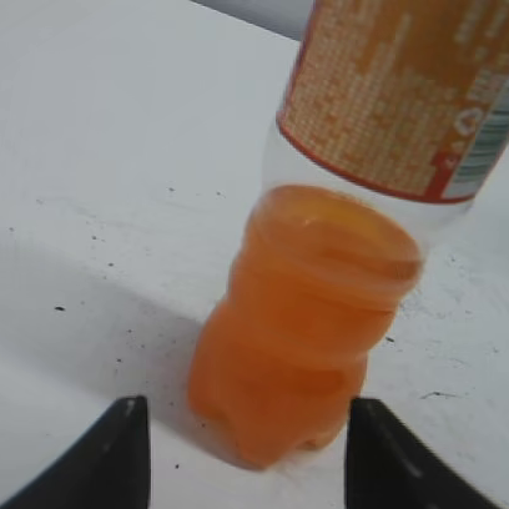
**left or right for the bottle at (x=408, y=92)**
Right.

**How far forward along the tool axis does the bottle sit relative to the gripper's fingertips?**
0.043 m.

